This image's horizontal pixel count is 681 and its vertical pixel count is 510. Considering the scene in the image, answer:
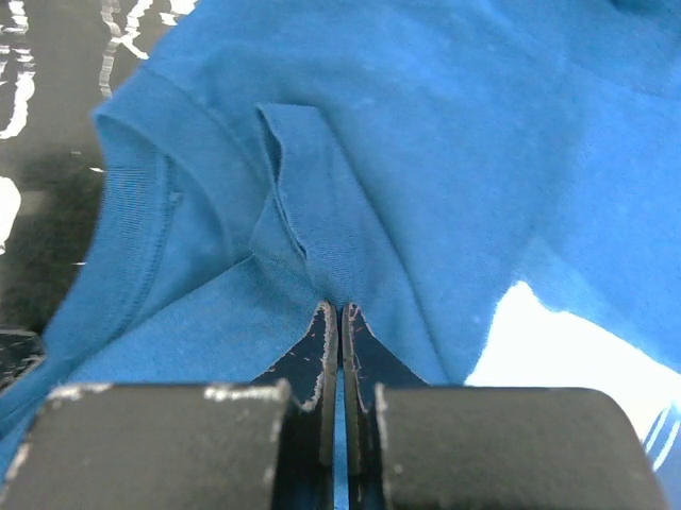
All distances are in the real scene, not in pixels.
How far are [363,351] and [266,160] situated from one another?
0.092 m

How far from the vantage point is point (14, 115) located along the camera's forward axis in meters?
0.164

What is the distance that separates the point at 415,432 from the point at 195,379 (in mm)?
148

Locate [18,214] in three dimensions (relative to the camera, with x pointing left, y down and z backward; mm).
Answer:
(133, -19, -167)

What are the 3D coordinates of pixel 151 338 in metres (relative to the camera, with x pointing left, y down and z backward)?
(0.076, 0.031, -0.162)

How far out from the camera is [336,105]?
16.6 cm

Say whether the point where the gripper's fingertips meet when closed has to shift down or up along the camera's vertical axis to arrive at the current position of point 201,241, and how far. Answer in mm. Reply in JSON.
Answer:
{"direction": "up", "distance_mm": 27}

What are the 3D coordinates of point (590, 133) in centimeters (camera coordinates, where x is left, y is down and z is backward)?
(-10.5, -5.4, -17.7)

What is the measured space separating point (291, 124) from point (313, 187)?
0.026 meters

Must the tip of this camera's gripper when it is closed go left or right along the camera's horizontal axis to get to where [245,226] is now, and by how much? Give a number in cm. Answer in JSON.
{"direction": "left", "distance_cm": 3.9}

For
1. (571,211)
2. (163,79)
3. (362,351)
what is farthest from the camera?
(571,211)

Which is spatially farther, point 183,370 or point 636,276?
point 636,276

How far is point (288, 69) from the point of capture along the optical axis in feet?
0.538

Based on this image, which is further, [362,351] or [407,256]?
[407,256]

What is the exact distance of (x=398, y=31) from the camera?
16.9 centimetres

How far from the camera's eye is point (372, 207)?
171 millimetres

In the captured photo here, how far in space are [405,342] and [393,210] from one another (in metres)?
0.054

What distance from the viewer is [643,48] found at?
173 millimetres

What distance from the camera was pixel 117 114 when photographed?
157 millimetres

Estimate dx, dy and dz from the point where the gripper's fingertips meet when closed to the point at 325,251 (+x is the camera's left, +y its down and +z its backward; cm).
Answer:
(0.6, -2.2, -0.6)

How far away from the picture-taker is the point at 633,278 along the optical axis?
0.185 metres

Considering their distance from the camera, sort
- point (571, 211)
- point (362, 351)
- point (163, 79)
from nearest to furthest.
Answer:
point (362, 351) → point (163, 79) → point (571, 211)

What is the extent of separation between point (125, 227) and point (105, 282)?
0.024 meters

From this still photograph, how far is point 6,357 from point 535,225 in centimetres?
21.3

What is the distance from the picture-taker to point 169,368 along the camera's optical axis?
0.529 ft

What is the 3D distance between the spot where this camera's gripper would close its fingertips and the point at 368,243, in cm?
3.3

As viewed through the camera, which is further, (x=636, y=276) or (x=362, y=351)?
(x=636, y=276)
